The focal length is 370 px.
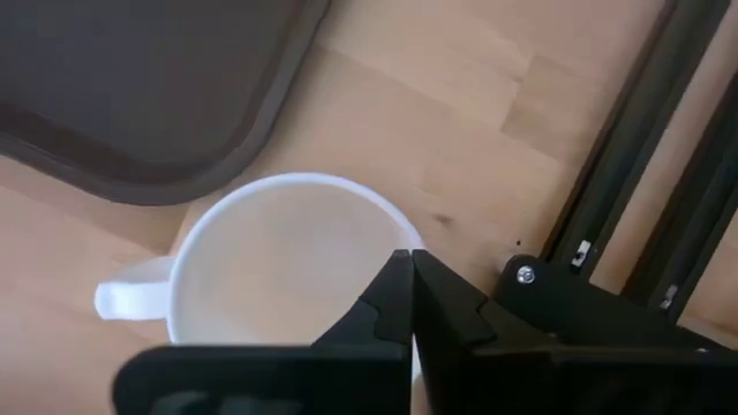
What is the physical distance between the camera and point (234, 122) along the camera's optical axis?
19.3 cm

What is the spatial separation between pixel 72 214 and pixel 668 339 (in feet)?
1.06

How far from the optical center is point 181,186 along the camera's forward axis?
18.5 centimetres

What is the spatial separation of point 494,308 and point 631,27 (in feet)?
0.71

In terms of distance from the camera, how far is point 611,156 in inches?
7.79

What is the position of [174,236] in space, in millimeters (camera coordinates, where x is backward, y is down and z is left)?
(-205, 17, 107)

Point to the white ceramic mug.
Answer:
(283, 265)

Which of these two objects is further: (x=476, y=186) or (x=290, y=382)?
(x=476, y=186)

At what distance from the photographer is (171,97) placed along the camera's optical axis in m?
0.20

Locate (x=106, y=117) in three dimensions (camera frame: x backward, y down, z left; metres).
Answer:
(-0.194, -0.047, 0.138)

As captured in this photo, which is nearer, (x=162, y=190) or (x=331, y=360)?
(x=331, y=360)

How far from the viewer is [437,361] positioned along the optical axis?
6.9cm

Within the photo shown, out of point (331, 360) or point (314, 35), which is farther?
point (314, 35)

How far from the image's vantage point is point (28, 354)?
0.21 metres

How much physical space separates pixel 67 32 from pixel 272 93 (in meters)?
0.12

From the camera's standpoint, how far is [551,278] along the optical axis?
190 mm

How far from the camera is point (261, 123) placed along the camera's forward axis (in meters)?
0.18

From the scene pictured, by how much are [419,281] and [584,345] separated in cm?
15.6
